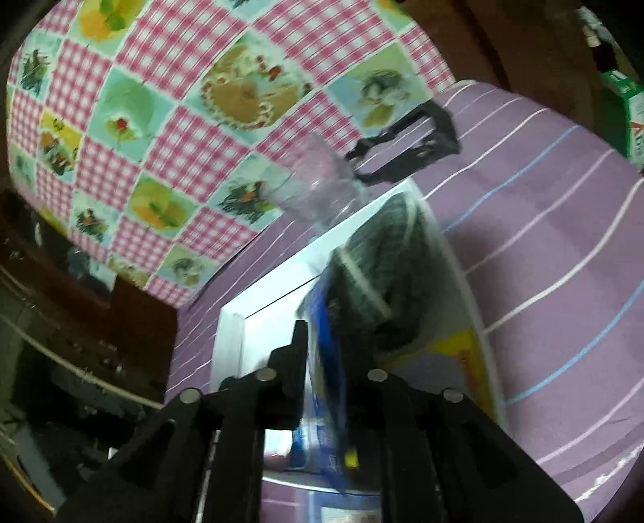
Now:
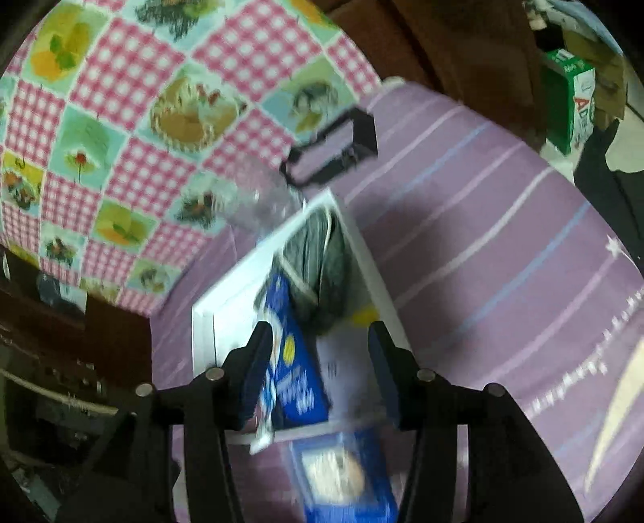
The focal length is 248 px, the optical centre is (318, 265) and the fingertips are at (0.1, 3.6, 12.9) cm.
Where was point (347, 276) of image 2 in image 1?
[430, 288]
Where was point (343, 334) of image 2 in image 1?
[415, 362]
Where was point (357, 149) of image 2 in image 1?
[439, 139]
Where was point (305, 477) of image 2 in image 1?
out of view
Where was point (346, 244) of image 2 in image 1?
[432, 246]
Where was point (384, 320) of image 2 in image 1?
[483, 352]
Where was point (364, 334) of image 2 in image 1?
[448, 366]
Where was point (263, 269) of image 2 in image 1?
[313, 272]
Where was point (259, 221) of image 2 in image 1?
[316, 215]
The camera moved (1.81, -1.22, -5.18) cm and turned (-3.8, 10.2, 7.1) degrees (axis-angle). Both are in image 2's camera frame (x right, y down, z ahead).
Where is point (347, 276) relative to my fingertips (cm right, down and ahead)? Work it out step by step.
In image 1: (430, 288)
Lens distortion: too large to triangulate
Depth by eye ~ 19.4 cm
Right of the camera = (x - centre x) * depth / focal length = (347 - 318) * 19.4 / 248 = 2.3 cm
Down from the camera = (y - centre y) * depth / focal length = (276 - 265) * 19.4 / 248 = 0.9 cm
From the fingertips = (right, down, depth) - fingertips = (2.3, 0.9, 19.4) - (0.1, 3.6, 12.9) = (2.2, -2.7, 6.5) cm
Between the fingers? no
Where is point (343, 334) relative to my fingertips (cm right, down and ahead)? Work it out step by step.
In image 1: (415, 362)
Lens distortion: too large to triangulate
Depth by eye ~ 16.3 cm
Right of the camera ~ 1.6 cm
Down from the camera ~ 4.7 cm
From the fingertips = (right, down, depth) - fingertips = (1.6, 4.7, 16.3) - (0.1, 3.6, 12.9) = (1.5, 1.1, 3.4) cm
Between the fingers? no
